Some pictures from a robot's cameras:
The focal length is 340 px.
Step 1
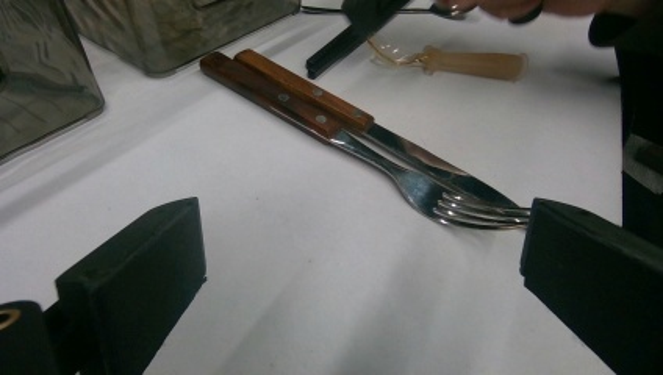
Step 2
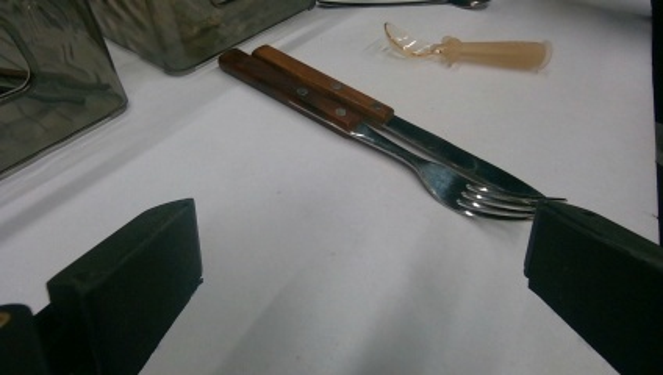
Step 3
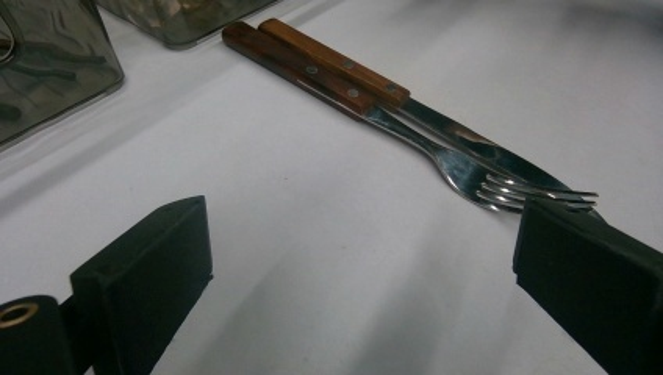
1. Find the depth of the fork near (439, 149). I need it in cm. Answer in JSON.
{"estimate_cm": 16.3}
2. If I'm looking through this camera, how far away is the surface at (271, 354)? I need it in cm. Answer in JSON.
{"estimate_cm": 10.8}
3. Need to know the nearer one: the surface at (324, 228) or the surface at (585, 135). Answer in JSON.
{"estimate": "surface at (324, 228)"}
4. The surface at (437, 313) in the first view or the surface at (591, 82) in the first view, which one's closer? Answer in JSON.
{"estimate": "surface at (437, 313) in the first view"}
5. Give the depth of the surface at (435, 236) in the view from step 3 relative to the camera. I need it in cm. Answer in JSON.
{"estimate_cm": 14.1}
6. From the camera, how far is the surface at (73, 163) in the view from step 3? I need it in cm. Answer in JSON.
{"estimate_cm": 14.1}
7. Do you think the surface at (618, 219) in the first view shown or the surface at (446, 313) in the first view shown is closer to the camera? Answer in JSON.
{"estimate": "surface at (446, 313) in the first view shown"}
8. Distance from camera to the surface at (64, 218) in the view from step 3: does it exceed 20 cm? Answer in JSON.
{"estimate": false}
